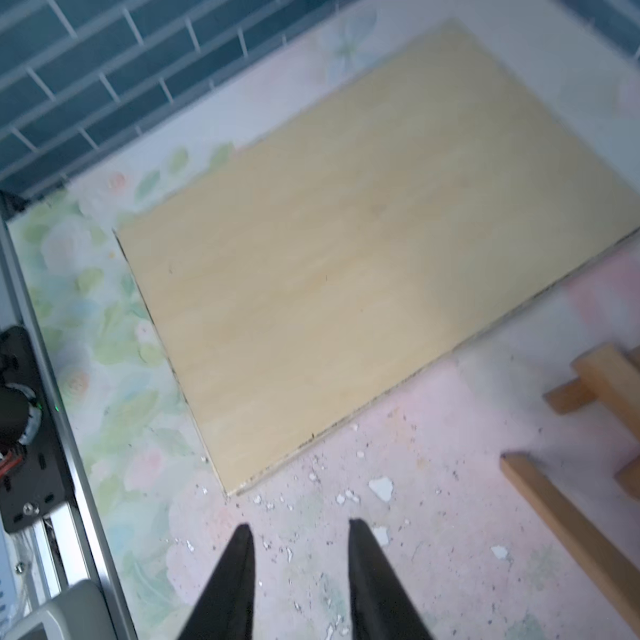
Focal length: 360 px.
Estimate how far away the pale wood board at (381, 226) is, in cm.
36.7
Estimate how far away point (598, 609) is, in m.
0.274
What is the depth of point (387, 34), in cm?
46.5
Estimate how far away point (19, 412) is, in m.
0.359
